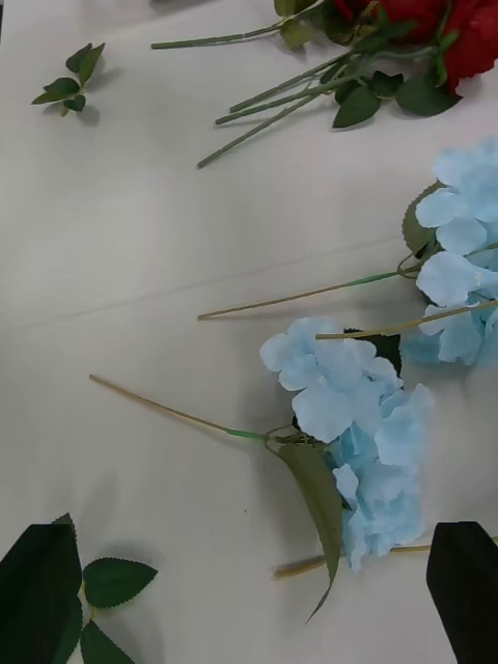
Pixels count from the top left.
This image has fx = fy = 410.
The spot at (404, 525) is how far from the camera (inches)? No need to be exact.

About 11 inches

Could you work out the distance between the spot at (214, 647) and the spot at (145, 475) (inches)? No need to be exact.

About 5 inches

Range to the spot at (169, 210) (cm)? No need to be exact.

About 44 centimetres

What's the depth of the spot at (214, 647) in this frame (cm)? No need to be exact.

About 28 centimetres

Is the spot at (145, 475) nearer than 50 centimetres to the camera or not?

Yes

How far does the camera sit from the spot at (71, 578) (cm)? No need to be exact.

About 9 centimetres

